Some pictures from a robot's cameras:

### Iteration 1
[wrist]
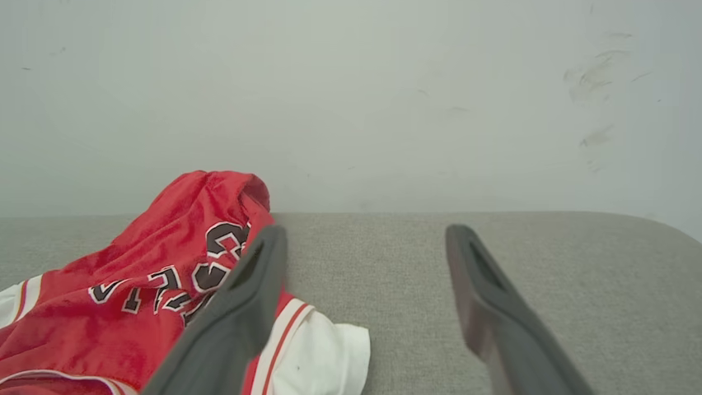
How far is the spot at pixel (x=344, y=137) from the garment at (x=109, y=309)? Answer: My estimate is 411 millimeters.
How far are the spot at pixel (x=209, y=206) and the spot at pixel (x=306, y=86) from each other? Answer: Roughly 280 millimeters in a straight line.
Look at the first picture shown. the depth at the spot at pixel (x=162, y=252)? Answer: Maybe 364 millimeters.
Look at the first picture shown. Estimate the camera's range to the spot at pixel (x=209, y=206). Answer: The camera is 387 millimeters from the spot at pixel (x=209, y=206).

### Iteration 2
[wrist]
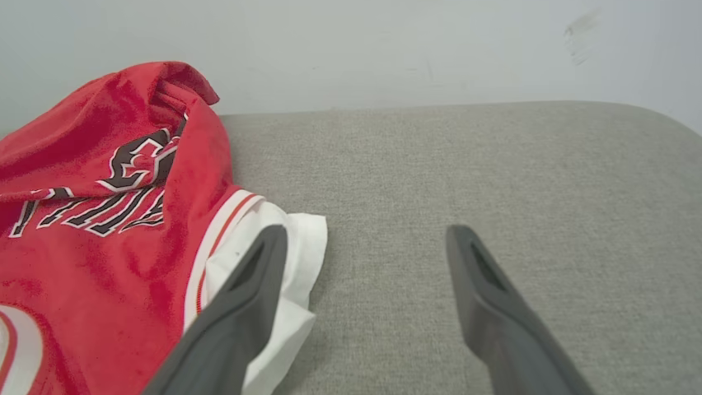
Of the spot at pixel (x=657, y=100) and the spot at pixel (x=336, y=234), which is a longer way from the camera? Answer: The more distant is the spot at pixel (x=657, y=100).

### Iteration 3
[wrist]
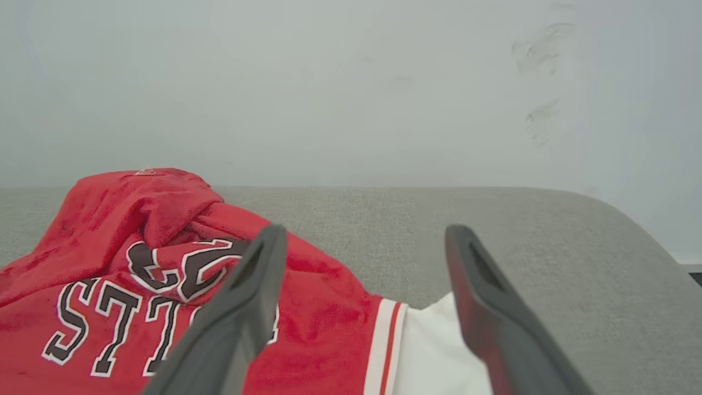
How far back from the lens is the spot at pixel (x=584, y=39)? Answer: Somewhere near 551 millimeters.
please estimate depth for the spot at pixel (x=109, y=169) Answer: Its depth is about 655 millimeters.
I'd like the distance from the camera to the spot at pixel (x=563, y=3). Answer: The depth is 527 millimeters.
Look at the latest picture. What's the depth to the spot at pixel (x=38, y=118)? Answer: Roughly 611 millimeters from the viewpoint.
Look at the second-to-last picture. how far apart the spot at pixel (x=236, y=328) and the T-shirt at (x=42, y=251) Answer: Looks like 232 millimeters.
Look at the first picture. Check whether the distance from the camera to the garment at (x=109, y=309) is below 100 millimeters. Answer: no
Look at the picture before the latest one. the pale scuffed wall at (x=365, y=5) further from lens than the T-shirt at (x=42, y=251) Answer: yes
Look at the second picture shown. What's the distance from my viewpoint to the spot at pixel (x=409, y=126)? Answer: Roughly 379 millimeters from the viewpoint.
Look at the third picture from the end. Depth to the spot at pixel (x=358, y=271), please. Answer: Somewhere near 357 millimeters.
